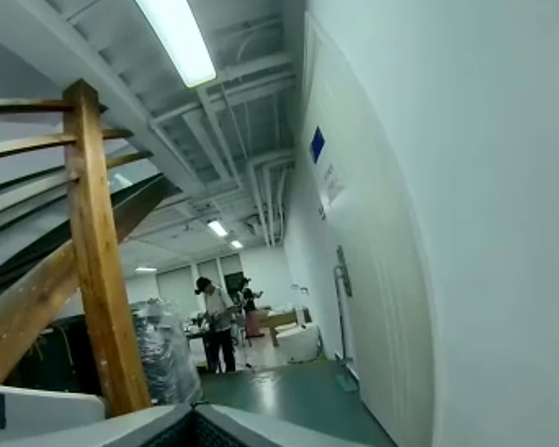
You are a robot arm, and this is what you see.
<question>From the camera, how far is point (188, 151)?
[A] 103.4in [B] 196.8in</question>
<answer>A</answer>
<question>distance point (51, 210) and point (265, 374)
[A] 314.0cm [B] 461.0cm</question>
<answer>A</answer>
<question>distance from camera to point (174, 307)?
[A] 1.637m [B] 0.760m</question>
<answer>A</answer>
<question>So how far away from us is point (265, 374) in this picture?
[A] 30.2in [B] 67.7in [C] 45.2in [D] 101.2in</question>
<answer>D</answer>
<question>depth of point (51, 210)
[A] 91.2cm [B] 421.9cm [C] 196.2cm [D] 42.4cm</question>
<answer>C</answer>
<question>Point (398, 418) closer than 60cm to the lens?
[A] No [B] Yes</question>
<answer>A</answer>
